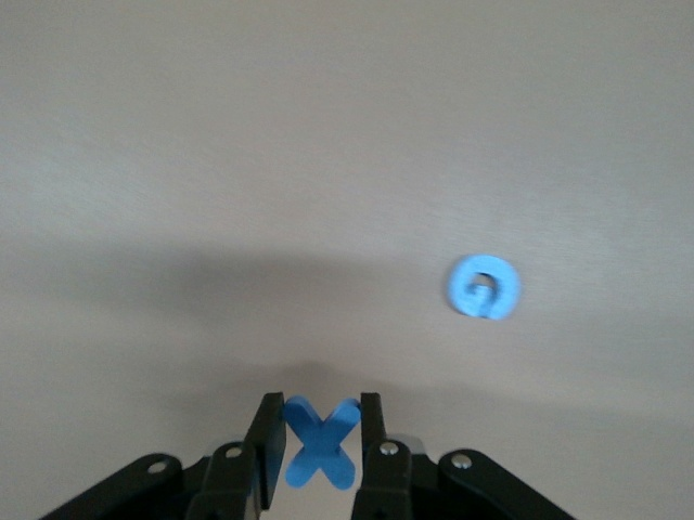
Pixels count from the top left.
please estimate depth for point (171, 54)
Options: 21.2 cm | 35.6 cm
21.2 cm
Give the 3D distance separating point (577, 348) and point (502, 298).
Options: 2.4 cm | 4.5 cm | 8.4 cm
4.5 cm
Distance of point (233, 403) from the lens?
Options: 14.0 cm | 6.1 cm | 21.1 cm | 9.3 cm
21.1 cm
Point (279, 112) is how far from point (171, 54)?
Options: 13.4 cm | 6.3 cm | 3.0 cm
6.3 cm
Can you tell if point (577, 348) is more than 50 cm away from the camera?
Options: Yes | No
No
